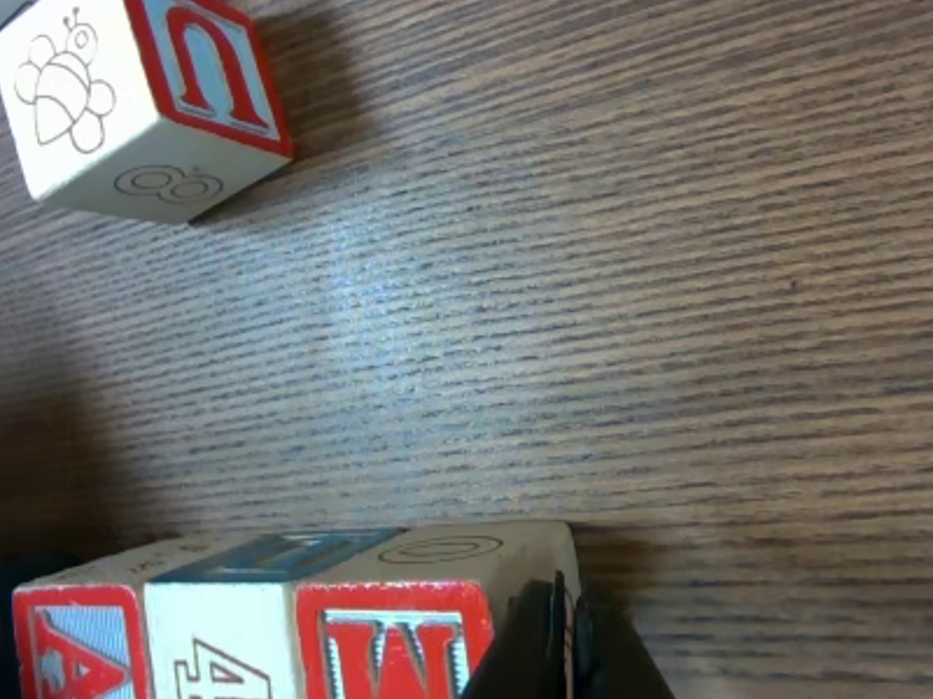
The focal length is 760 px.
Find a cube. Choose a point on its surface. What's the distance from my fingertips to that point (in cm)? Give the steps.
Where the fingertips would meet: at (565, 616), depth ~ 9.5 cm
Cube: at (136, 85), depth ~ 11.1 cm
Ahead = object depth - fingertip depth = 11.1 - 9.5 = 1.6 cm
Right of the fingertips ~ -6.3 cm
Down from the fingertips ~ -7.2 cm
Distance = sqrt(ahead**2 + right**2 + down**2) = sqrt(1.6**2 + (-6.3)**2 + (-7.2)**2) = 9.7 cm
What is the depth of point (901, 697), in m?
0.104
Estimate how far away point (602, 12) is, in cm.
11.6
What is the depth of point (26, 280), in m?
0.164
